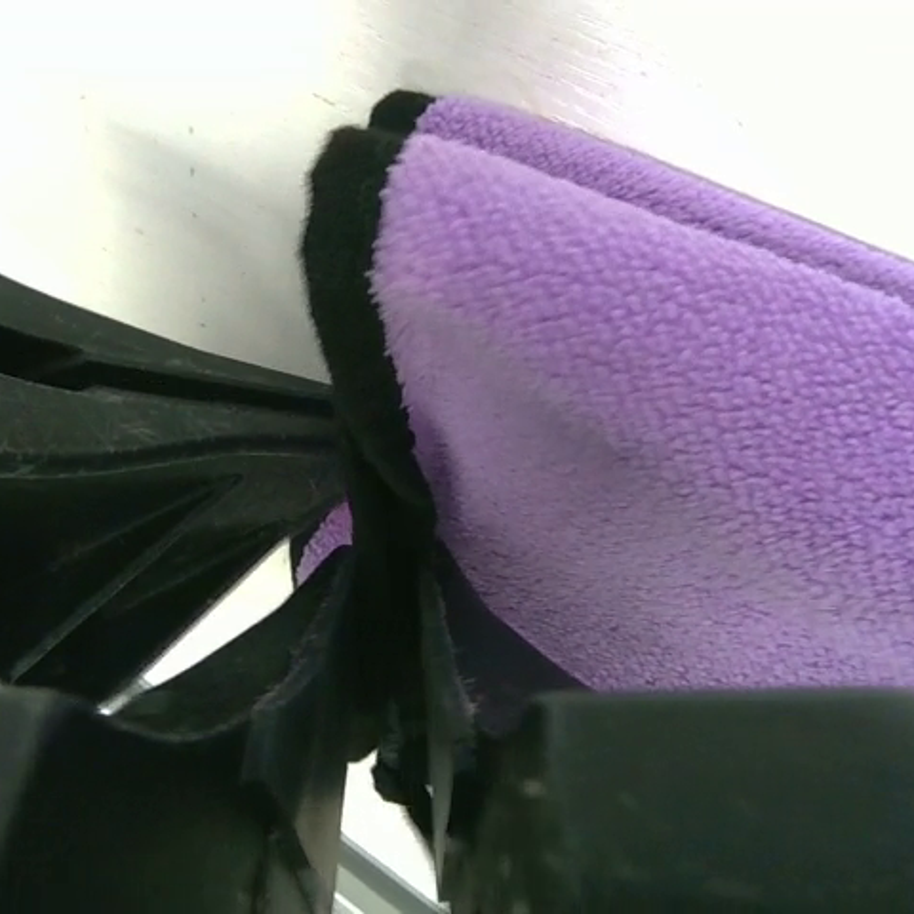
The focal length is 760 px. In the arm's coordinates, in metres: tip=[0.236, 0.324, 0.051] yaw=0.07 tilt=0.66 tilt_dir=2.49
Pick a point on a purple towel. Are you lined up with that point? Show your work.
Purple towel: at (720, 433)
Going straight down, the gripper lands at: (441, 512)
Gap right in the picture: about 0.056 m
Gap up in the picture: about 0.038 m
Picture right, in the arm's axes = (cos(yaw), sin(yaw)) = (cos(0.07), sin(0.07)) = (0.998, 0.070)
Picture up, in the arm's axes = (-sin(yaw), cos(yaw)) = (-0.070, 0.998)
Move = gap right * picture right + gap up * picture up = 0.056 * (0.998, 0.070) + 0.038 * (-0.070, 0.998) = (0.053, 0.042) m
New position = tip + move = (0.236, 0.324) + (0.053, 0.042) = (0.289, 0.366) m
Length of the move = sqrt(0.053^2 + 0.042^2) = 0.068 m
Lined up (within 0.02 m)? 0.068 >= 0.02, so no
